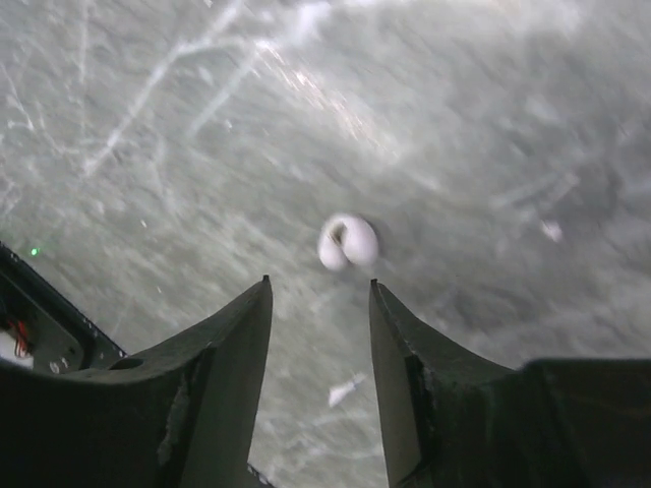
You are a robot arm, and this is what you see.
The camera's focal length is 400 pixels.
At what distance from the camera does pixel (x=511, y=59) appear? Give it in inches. It's about 5.2 inches away.
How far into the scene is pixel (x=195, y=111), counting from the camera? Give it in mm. The camera is 188 millimeters from pixel (x=195, y=111).
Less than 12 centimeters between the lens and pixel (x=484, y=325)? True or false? False
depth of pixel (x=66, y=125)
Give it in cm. The depth is 22.7 centimeters.
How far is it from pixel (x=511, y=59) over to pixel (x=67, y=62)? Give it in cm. 21.6 centimeters
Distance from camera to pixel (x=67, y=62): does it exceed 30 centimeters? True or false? False
